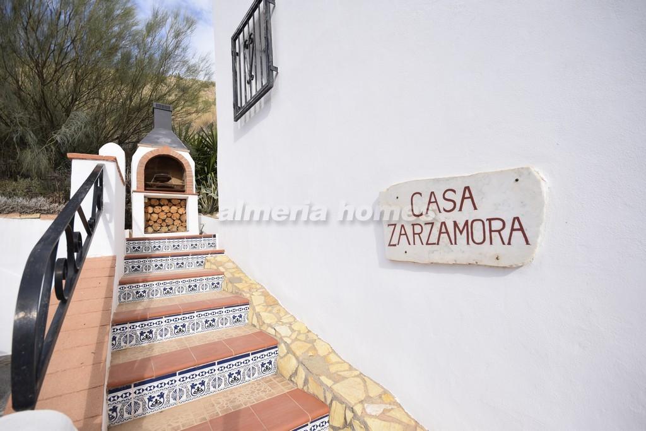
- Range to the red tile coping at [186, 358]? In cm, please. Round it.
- 210 cm
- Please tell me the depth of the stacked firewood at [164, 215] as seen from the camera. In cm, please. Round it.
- 468 cm
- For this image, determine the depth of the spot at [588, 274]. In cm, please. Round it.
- 123 cm
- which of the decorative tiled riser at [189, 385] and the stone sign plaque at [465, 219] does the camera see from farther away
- The decorative tiled riser
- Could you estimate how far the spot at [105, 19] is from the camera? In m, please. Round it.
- 5.61 m
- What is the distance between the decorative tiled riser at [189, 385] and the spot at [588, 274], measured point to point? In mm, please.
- 1958 mm
